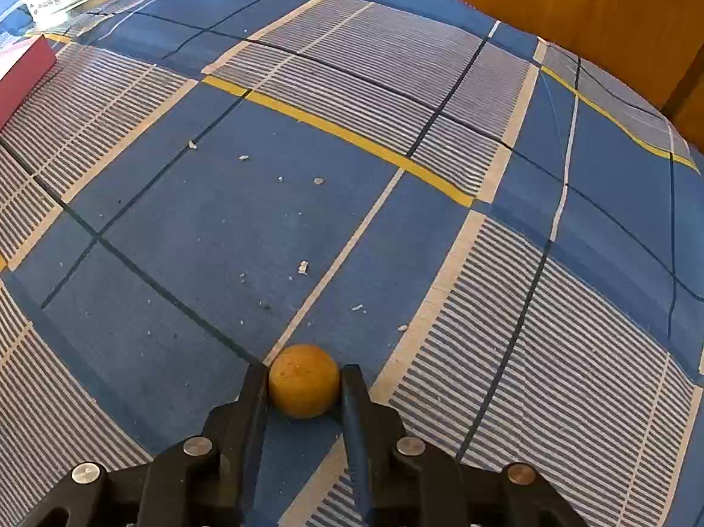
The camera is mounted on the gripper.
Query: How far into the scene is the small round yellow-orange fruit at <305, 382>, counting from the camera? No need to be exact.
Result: 0.11 m
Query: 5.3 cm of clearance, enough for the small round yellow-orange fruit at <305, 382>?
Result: Yes
